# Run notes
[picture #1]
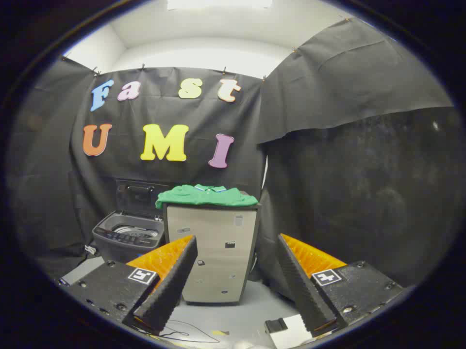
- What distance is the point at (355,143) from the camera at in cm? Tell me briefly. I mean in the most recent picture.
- The point at (355,143) is at a depth of 45.1 cm.
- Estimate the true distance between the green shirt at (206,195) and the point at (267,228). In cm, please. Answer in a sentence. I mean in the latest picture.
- The 3D distance between the green shirt at (206,195) and the point at (267,228) comes to 70.4 cm.
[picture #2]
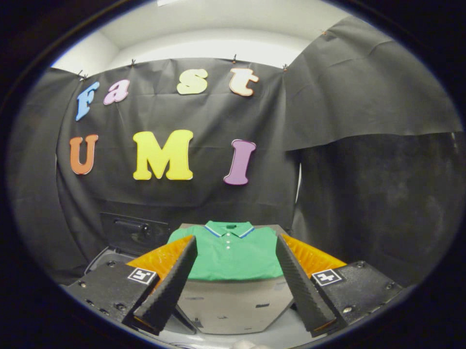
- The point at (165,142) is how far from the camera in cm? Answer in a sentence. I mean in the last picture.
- From the lens, the point at (165,142) is about 81.0 cm away.
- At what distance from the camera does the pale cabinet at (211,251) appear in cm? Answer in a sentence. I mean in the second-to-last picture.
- From where the picture was taken, the pale cabinet at (211,251) is about 59.3 cm away.
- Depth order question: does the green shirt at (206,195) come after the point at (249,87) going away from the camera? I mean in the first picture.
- no
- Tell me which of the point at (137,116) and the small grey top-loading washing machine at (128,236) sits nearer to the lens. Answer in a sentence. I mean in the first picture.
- Between the point at (137,116) and the small grey top-loading washing machine at (128,236), the lens is nearest to the small grey top-loading washing machine at (128,236).
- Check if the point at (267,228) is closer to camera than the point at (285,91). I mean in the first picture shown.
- no
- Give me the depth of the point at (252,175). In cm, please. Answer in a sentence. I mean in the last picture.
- The range from the camera to the point at (252,175) is 91.9 cm.
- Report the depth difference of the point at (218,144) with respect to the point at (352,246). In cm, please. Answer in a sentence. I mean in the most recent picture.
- How much farther the point at (218,144) is than the point at (352,246) from the camera: 44.6 cm.
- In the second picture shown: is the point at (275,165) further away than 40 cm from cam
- yes
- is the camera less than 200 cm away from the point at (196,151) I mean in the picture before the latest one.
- yes
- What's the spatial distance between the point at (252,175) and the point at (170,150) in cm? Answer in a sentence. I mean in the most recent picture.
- The vector from the point at (252,175) to the point at (170,150) has a length of 50.1 cm.
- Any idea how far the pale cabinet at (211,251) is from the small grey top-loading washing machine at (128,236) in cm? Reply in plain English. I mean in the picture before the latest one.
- Straight-line distance, the pale cabinet at (211,251) to the small grey top-loading washing machine at (128,236): 43.8 cm.
